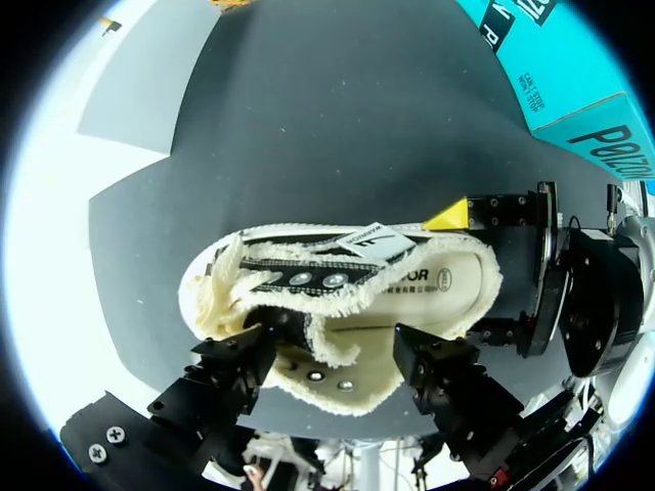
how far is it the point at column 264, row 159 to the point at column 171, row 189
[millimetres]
About 127mm.
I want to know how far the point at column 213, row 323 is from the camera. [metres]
About 0.101m.
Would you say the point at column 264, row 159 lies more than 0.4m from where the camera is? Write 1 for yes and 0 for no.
0
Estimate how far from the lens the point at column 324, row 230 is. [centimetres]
About 14.4cm.
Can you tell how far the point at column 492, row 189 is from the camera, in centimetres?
About 15.4cm.
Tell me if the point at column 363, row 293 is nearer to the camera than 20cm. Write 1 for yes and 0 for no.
1
